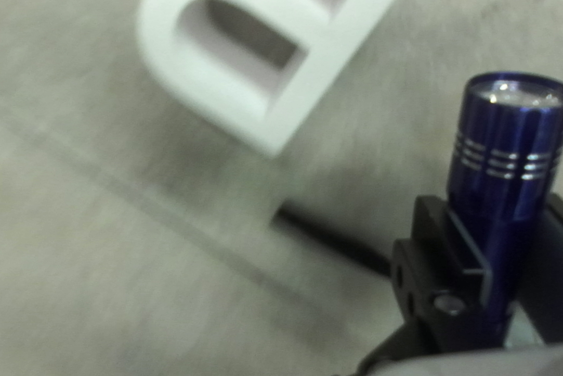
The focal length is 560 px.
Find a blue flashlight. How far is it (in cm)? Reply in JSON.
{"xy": [519, 105], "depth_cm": 12.9}
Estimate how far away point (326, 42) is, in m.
0.128
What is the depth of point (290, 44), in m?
0.165
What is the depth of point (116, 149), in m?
0.195
